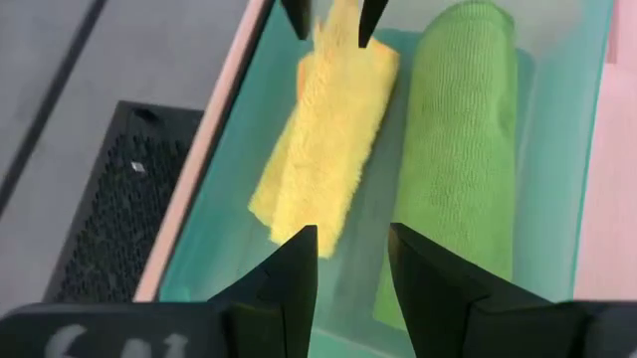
Aiming the tool tip at the teal basket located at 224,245 without moving forward requires 0.078 m left and 0.063 m down.
The axial distance from the jaws to the yellow towel located at 311,178 is 0.081 m.
The forward distance from the fingertips along the gripper's pointing direction to the lime green towel located at 456,180 is 0.076 m.
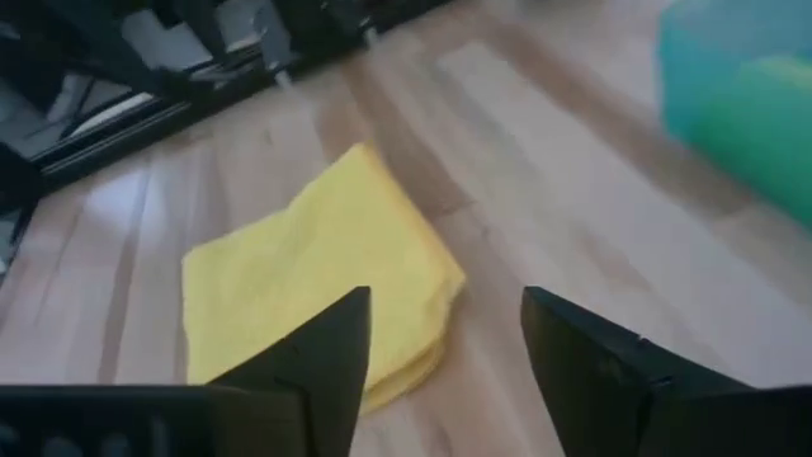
Aiming the tool tip at the teal basket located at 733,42 without moving forward requires 0.167 m right and 0.073 m up.
The axial distance from the jaws to the teal basket is 0.148 m.
The forward distance from the fingertips along the gripper's pointing direction to the yellow towel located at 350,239 is 0.167 m.
